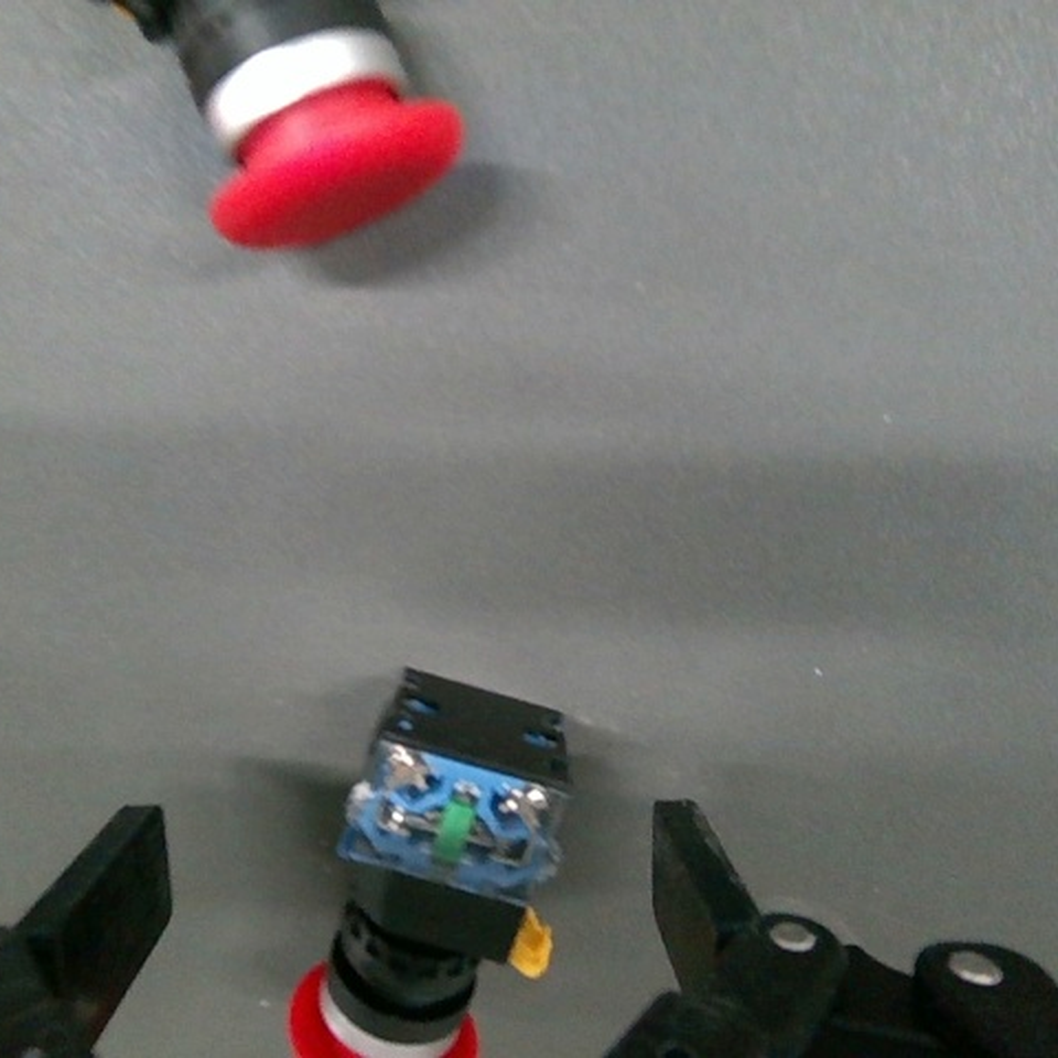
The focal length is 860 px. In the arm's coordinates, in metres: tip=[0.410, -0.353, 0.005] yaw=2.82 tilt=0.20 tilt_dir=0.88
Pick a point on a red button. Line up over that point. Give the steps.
Red button: pixel (351, 153)
Spot straight below the gripper: (413, 861)
Error right in the picture: about -0.001 m
Error up in the picture: about 0.124 m
Picture right, in the arm's axes = (cos(yaw), sin(yaw)) = (cos(2.82), sin(2.82)) = (-0.949, 0.316)
Picture up, in the arm's axes = (-sin(yaw), cos(yaw)) = (-0.316, -0.949)
Move = error right * picture right + error up * picture up = -0.001 * (-0.949, 0.316) + 0.124 * (-0.316, -0.949) = (-0.038, -0.118) m
Target = tip + move = (0.410, -0.353) + (-0.038, -0.118) = (0.372, -0.471) m
Length of the move = sqrt((-0.038)^2 + (-0.118)^2) = 0.124 m
Lined up before the move (within 0.02 m)? 0.124 >= 0.02, so no
